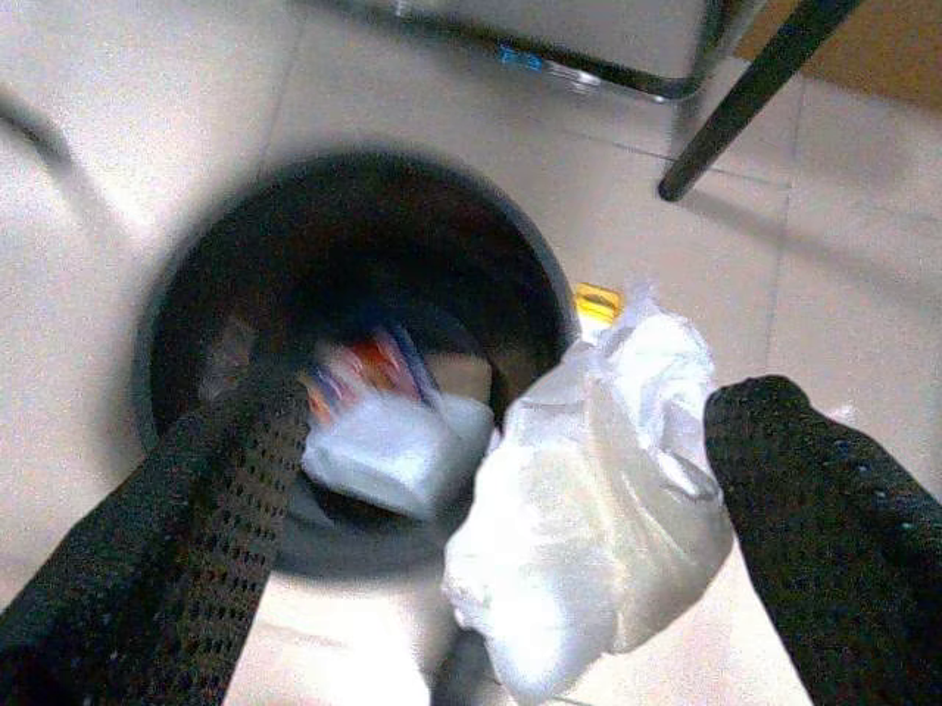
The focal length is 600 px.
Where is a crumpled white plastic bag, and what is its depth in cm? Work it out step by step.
Location: (598, 486)
Opposite edges: (507, 414), (693, 604)
Size in pixels = sqrt((693 - 507)^2 + (604 - 414)^2) = 266 px
Real size ≈ 4.8 cm
Depth = focal length * real size / size in pixels = 600 * 4.8 / 266 = 10.8 cm
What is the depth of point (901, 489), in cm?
6.3
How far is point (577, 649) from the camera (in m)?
0.101
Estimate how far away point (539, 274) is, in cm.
36.1
